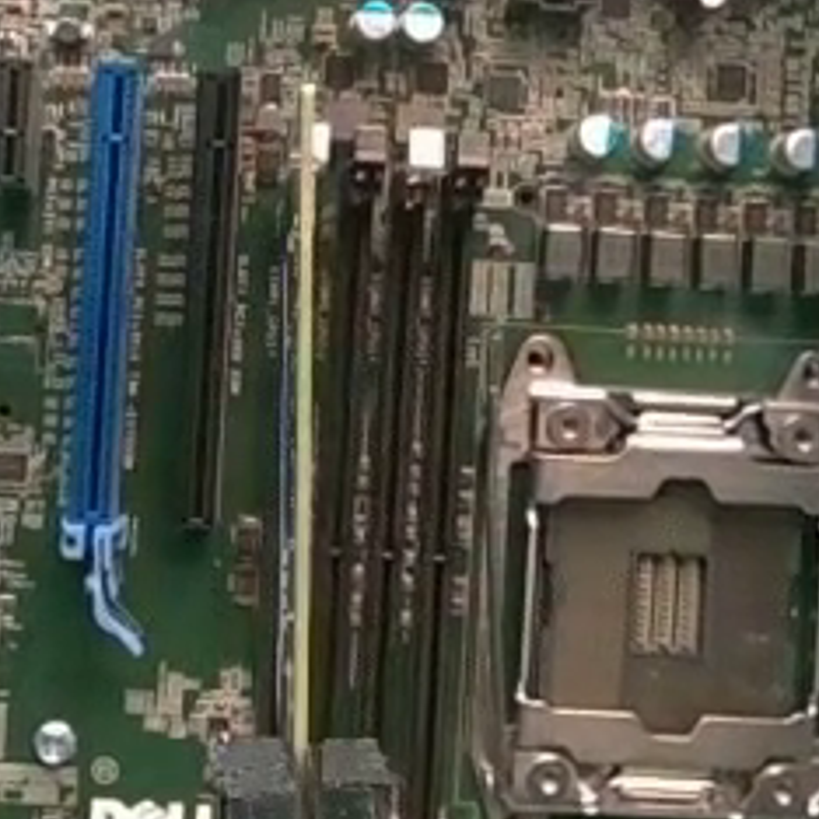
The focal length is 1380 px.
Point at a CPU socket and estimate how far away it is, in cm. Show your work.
Pixel: (663, 673)
Endpoints: (659, 816), (675, 392)
Size in the image = sqrt((675 - 659)**2 + (816 - 392)**2) = 424 px
True size ~ 8.4 cm
Depth = focal length * true size / size in the image = 1380 * 8.4 / 424 = 27.3 cm
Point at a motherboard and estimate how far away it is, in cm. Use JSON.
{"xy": [148, 313], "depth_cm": 27.9}
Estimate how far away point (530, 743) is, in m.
0.272
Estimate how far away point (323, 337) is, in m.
0.278
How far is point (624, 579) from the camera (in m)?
0.275
